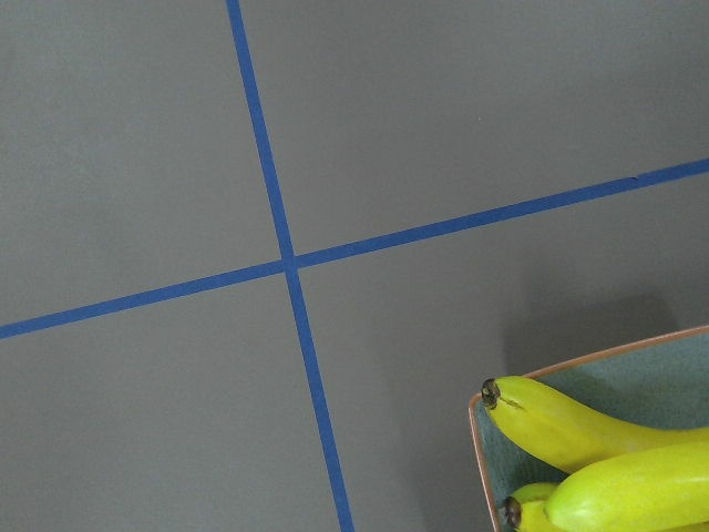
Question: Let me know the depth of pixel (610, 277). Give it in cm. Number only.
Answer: 38

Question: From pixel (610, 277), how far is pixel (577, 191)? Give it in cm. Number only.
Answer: 7

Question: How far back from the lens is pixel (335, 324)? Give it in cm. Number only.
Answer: 40

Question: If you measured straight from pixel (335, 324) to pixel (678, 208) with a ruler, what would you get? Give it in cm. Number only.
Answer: 27

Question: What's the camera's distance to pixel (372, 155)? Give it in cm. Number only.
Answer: 40

